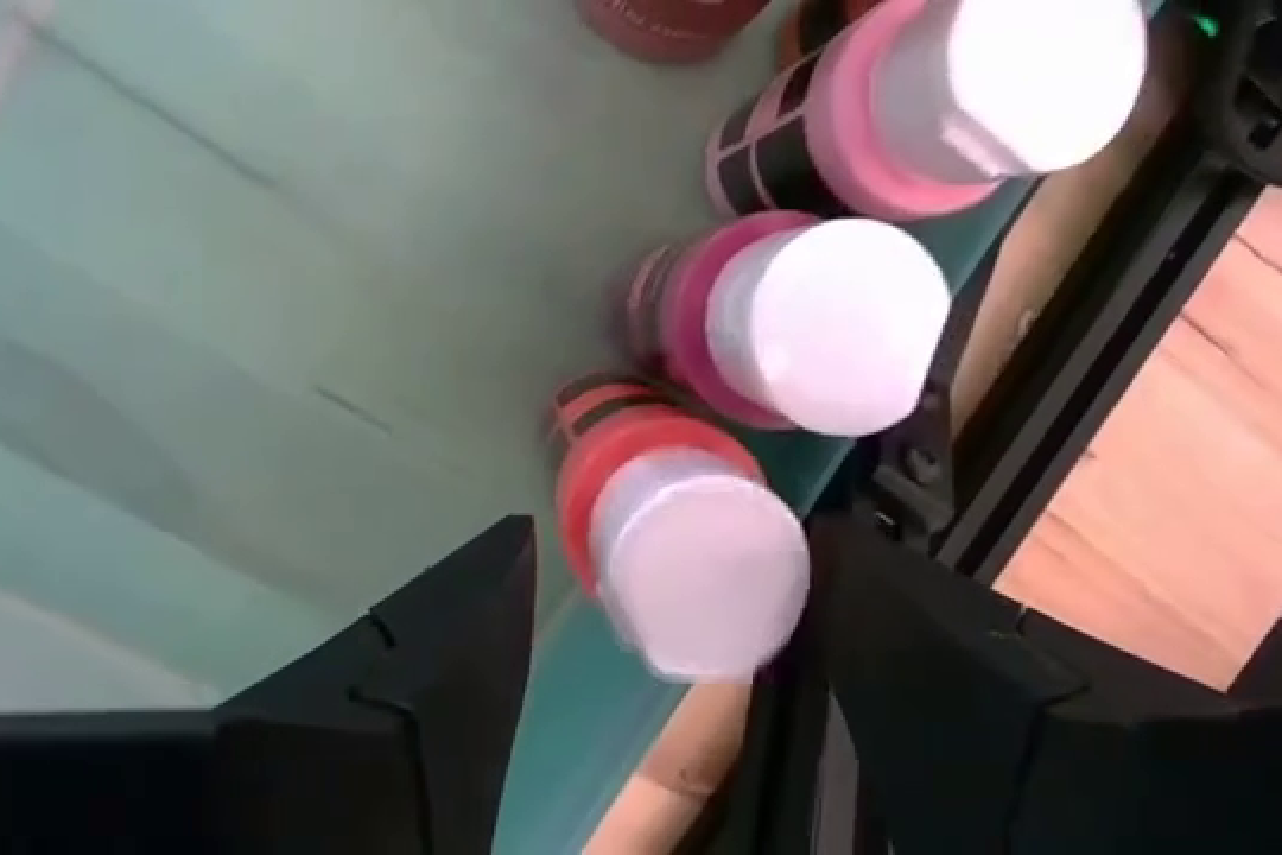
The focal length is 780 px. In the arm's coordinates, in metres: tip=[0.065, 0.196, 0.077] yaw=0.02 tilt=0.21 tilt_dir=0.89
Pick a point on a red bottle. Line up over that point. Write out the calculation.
Red bottle: pixel (677, 559)
Going straight down, the gripper lands at: (690, 553)
Gap right in the image ≈ -0.005 m
Gap up in the image ≈ 0.005 m
Image right, in the arm's axes = (cos(yaw), sin(yaw)) = (cos(0.02), sin(0.02)) = (1.000, 0.020)
Image up, in the arm's axes = (-sin(yaw), cos(yaw)) = (-0.020, 1.000)
Move = gap right × image right + gap up × image up = -0.005 × (1.000, 0.020) + 0.005 × (-0.020, 1.000) = (-0.005, 0.005) m
Target = tip + move = (0.065, 0.196) + (-0.005, 0.005) = (0.060, 0.201) m
Distance to move = √((-0.005)² + 0.005²) = 0.007 m
Already lined up (within 0.02 m)? 0.007 < 0.02, so yes
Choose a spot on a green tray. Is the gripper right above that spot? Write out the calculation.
Green tray: pixel (148, 357)
Going straight down, the gripper lands at: (690, 553)
Gap right in the image ≈ -0.107 m
Gap up in the image ≈ 0.018 m
Image right, in the arm's axes = (cos(yaw), sin(yaw)) = (cos(0.02), sin(0.02)) = (1.000, 0.020)
Image up, in the arm's axes = (-sin(yaw), cos(yaw)) = (-0.020, 1.000)
Move = gap right × image right + gap up × image up = -0.107 × (1.000, 0.020) + 0.018 × (-0.020, 1.000) = (-0.107, 0.016) m
Target = tip + move = (0.065, 0.196) + (-0.107, 0.016) = (-0.042, 0.212) m
Distance to move = √((-0.107)² + 0.016²) = 0.108 m
Lined up (within 0.02 m)? 0.108 ≥ 0.02, so no
